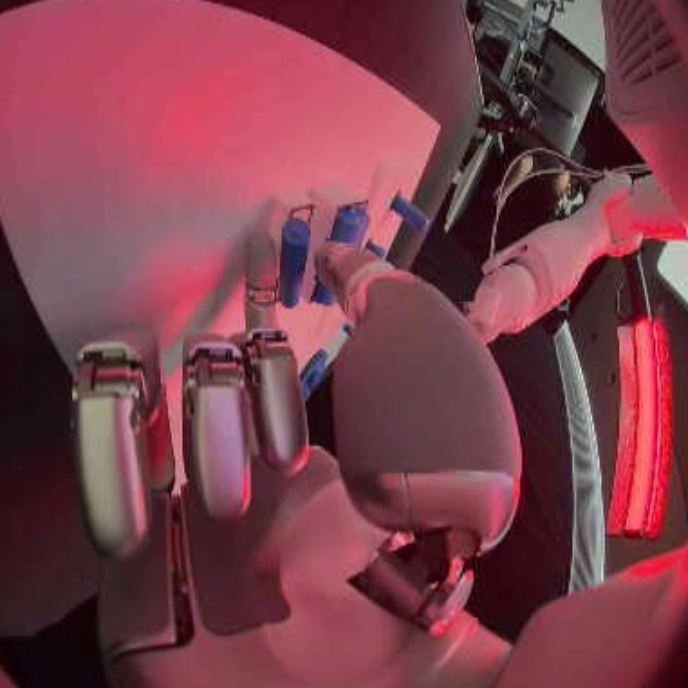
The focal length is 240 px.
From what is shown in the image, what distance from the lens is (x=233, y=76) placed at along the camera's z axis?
2.27 inches

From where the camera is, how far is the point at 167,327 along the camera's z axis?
0.324ft

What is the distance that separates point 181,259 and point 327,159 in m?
0.096

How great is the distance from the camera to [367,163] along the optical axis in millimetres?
170

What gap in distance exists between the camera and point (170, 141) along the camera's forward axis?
55 millimetres

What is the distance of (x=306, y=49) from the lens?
0.072m

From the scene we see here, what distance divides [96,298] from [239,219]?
0.070 metres

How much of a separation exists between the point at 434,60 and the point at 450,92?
10.8 centimetres

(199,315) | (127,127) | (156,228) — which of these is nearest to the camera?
(127,127)

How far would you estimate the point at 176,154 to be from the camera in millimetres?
59

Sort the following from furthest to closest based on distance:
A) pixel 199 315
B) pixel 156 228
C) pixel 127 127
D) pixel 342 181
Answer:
pixel 342 181, pixel 199 315, pixel 156 228, pixel 127 127

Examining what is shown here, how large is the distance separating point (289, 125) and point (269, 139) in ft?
0.041

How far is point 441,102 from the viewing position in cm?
22.7

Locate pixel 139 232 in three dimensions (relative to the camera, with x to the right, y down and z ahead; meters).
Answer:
(-0.072, -0.031, 0.063)

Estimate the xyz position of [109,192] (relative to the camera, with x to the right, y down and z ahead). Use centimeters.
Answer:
(-7.2, -3.6, 4.6)

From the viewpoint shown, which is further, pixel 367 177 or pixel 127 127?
pixel 367 177

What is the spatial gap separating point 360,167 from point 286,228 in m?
0.091

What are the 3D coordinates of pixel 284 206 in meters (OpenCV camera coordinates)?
(-0.032, -0.060, 0.122)

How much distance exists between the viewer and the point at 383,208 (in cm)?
24.5

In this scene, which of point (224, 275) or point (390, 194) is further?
point (390, 194)

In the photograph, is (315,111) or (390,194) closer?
(315,111)

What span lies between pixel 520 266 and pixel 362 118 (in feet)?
1.233

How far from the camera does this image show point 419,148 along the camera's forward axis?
0.816ft
